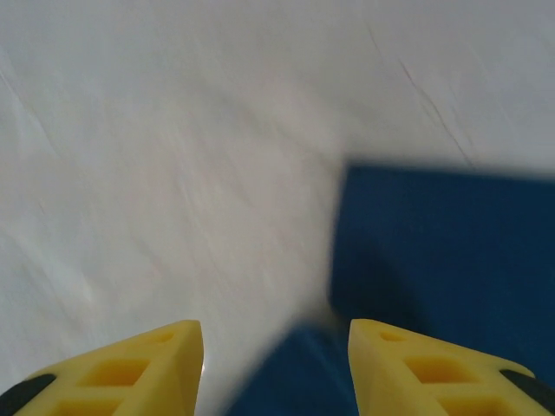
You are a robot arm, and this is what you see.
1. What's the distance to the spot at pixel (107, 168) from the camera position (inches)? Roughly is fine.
Approximately 7 inches.
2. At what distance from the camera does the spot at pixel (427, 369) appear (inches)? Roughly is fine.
Depth: 3 inches.
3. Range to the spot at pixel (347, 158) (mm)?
I'd say 148 millimeters.
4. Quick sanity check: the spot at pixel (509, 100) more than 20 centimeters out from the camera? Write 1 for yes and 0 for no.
0
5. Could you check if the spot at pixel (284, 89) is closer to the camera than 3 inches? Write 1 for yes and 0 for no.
0
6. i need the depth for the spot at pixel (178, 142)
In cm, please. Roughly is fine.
I'd say 16 centimeters.
